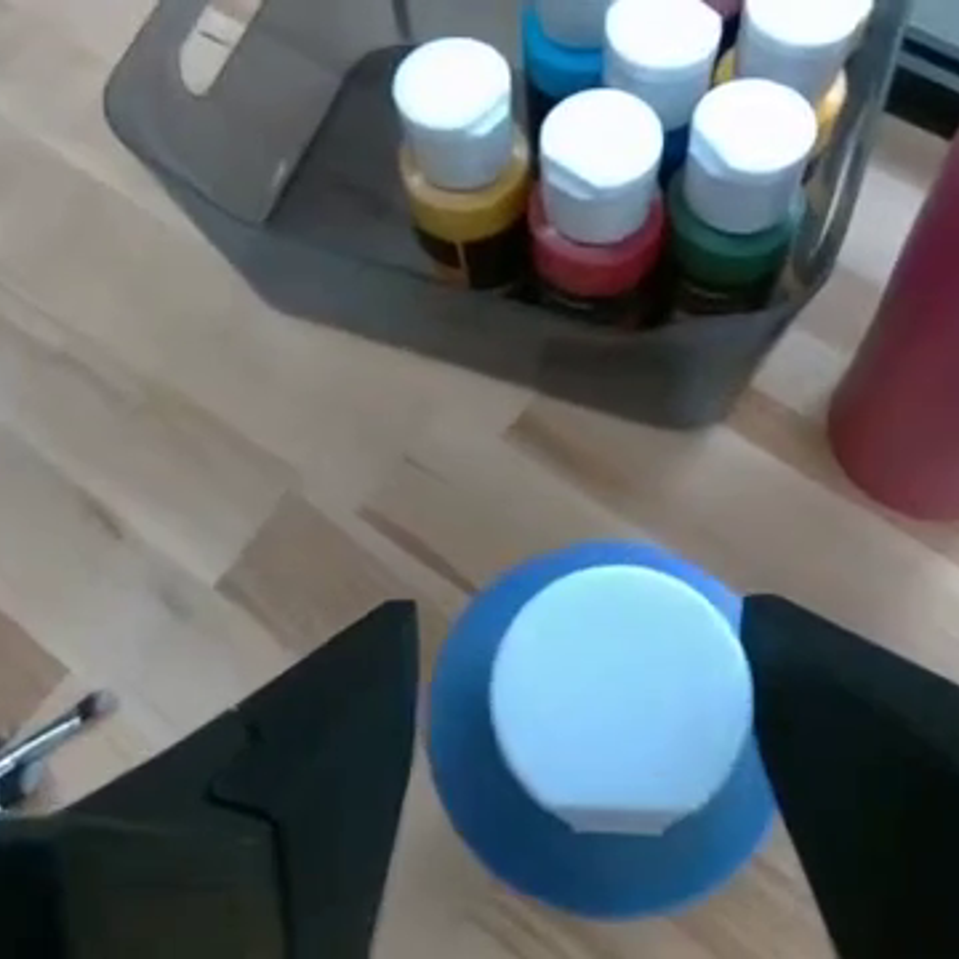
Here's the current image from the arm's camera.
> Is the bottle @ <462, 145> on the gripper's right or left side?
left
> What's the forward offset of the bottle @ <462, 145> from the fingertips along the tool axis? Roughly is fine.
0.12 metres
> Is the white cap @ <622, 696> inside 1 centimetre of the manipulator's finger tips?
no
